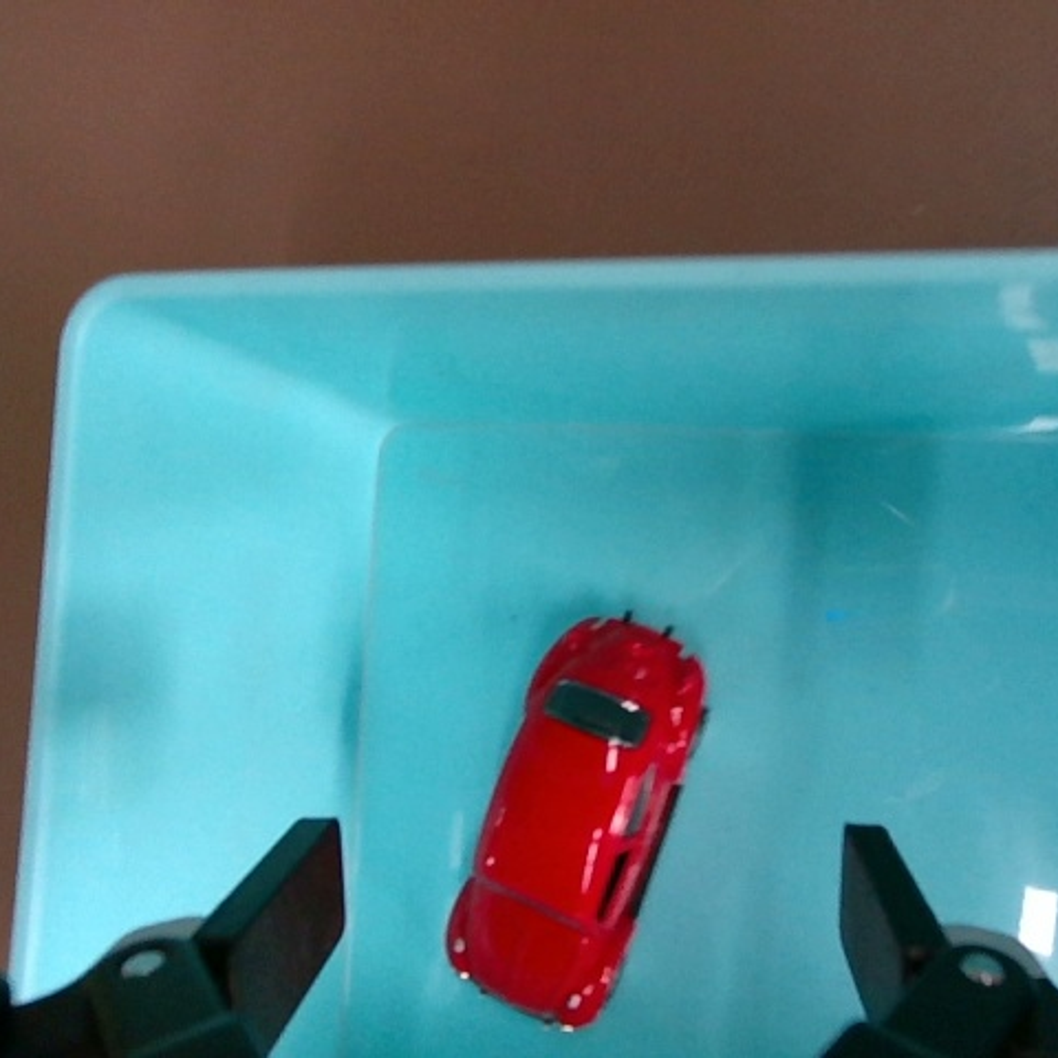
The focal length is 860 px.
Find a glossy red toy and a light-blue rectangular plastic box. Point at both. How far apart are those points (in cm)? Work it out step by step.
Glossy red toy: at (545, 913), depth ≈ 21.9 cm
Light-blue rectangular plastic box: at (333, 618), depth ≈ 25.4 cm
Offset in the image plane ≈ 9.9 cm
Depth offset = 25.4 − 21.9 = 3.5 cm
Straight-line distance = √(offset in the image plane² + depth offset²) = √(9.9² + 3.5²) = 10.5 cm
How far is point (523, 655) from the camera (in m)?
0.25
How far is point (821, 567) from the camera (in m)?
0.23
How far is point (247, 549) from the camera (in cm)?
22.4
